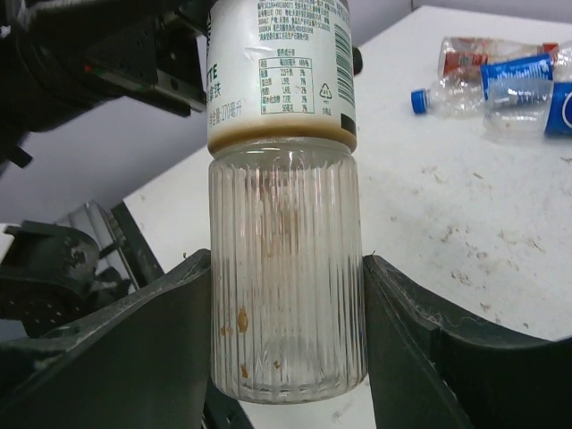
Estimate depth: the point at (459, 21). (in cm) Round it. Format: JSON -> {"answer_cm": 70}
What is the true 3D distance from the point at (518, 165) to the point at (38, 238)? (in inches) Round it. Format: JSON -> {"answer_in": 20}
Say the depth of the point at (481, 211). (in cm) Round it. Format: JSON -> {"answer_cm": 40}
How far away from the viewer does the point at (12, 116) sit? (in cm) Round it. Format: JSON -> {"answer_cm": 23}
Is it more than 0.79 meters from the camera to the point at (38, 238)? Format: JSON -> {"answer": false}
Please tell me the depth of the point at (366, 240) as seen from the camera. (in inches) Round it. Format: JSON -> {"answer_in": 17}
